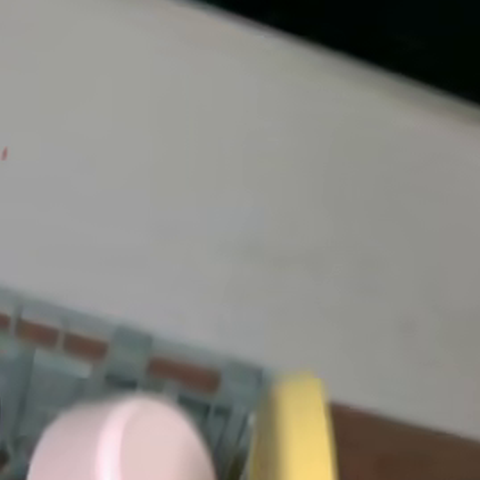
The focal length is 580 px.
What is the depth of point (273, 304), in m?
0.663
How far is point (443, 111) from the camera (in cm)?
65.0
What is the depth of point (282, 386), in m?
0.274
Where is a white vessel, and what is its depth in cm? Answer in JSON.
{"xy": [124, 459], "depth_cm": 30.8}
